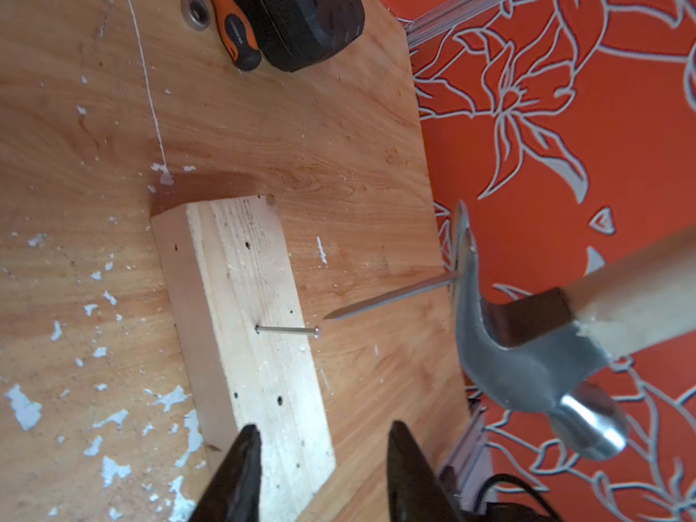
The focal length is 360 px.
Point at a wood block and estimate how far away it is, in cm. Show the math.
Pixel: (222, 249)
Edges: (191, 386), (311, 357)
Size in the image = sqrt((311 - 191)^2 + (386 - 357)^2) = 123 px
Real size ≈ 8.4 cm
Distance = focal length * real size / size in the image = 360 * 8.4 / 123 = 24.6 cm
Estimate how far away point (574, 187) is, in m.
0.634
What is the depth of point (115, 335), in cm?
20.4
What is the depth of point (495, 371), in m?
0.141
